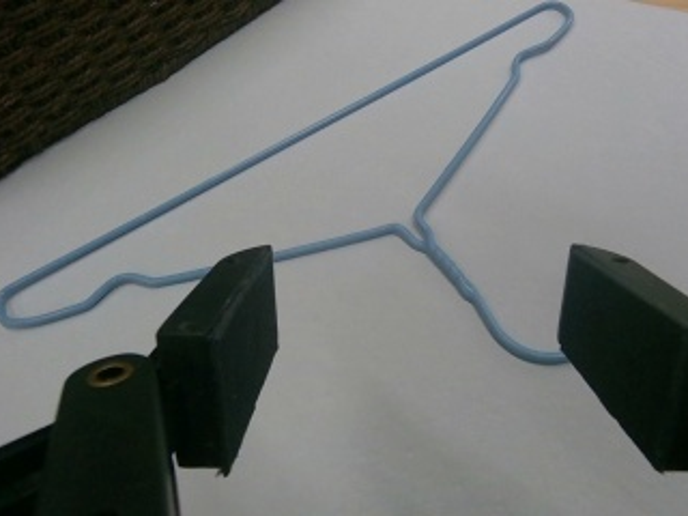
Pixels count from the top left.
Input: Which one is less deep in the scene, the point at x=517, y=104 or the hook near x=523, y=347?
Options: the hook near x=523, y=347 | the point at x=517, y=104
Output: the hook near x=523, y=347
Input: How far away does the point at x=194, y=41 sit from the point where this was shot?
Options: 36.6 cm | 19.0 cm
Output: 36.6 cm
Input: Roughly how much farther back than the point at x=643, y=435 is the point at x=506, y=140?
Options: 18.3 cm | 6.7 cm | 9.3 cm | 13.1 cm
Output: 18.3 cm
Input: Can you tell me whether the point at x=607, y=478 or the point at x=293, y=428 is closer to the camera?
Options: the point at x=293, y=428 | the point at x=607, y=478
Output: the point at x=607, y=478
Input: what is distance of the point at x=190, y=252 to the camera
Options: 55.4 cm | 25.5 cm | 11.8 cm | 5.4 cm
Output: 25.5 cm
